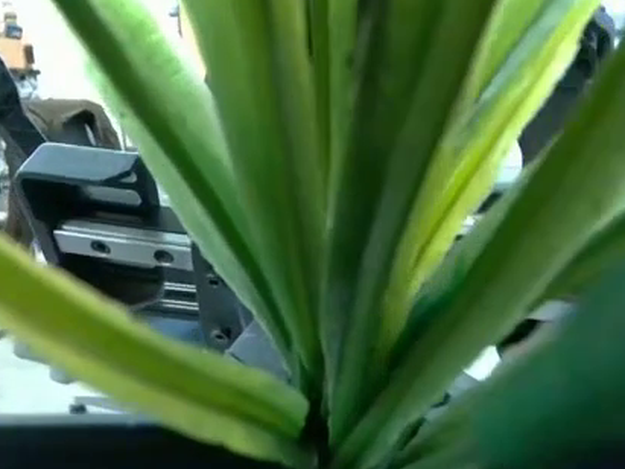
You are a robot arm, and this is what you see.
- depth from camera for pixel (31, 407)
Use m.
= 1.743
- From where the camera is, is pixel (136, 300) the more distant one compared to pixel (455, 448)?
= Yes
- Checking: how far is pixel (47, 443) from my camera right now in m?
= 0.034
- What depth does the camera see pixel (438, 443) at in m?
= 0.062
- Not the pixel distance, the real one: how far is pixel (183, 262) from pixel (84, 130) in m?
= 1.501
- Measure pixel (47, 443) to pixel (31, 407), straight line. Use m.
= 2.094
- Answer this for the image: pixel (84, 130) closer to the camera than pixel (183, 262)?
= No
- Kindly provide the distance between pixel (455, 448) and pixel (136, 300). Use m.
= 0.123
